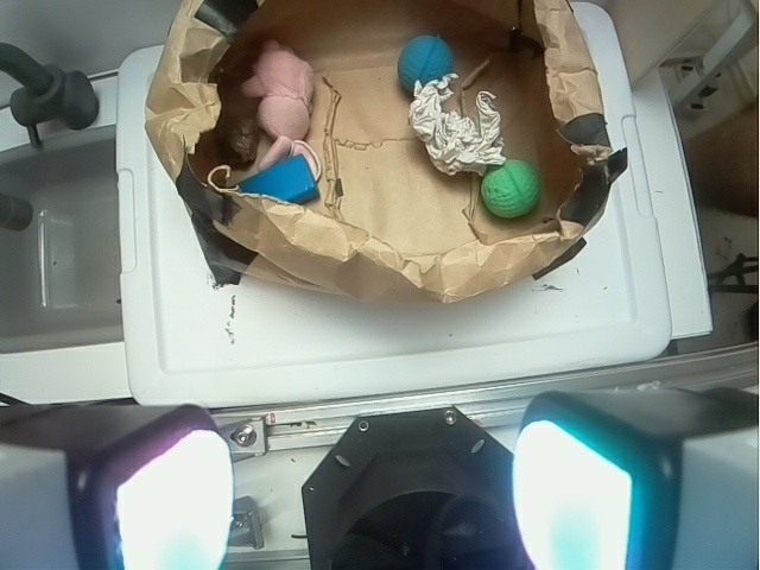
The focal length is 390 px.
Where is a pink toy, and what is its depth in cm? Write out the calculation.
Position in the image: (280, 80)
Endpoints: (273, 40), (283, 160)
Size in the image = sqrt((283 - 273)**2 + (160 - 40)**2) = 120 px
True size ~ 8.2 cm
Depth = focal length * true size / size in the image = 390 * 8.2 / 120 = 26.6 cm
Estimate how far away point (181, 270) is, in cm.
27.9
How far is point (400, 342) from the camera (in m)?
0.268
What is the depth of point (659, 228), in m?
0.276
